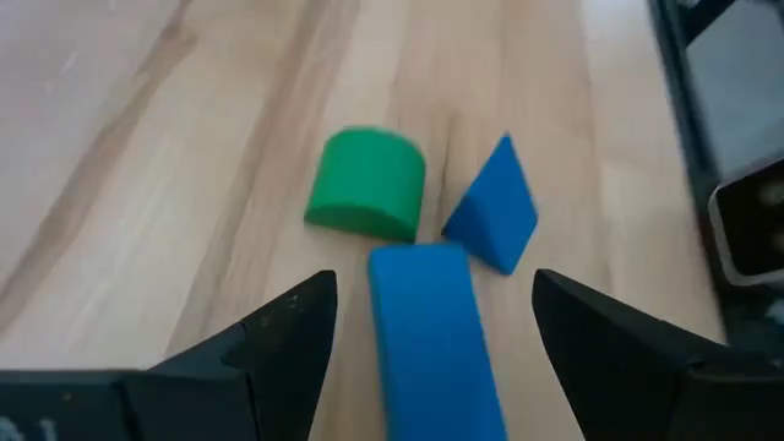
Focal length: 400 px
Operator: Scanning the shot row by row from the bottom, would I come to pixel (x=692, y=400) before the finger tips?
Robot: Yes.
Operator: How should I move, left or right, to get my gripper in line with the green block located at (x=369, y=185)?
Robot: Left.
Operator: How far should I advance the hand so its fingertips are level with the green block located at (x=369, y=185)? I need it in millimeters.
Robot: Approx. 22 millimeters.
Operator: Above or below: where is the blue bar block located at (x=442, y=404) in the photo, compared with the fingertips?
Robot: Below.
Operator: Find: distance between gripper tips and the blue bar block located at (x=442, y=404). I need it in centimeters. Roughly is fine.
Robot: Approx. 3 centimeters.
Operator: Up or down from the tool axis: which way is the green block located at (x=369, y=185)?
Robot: Up.
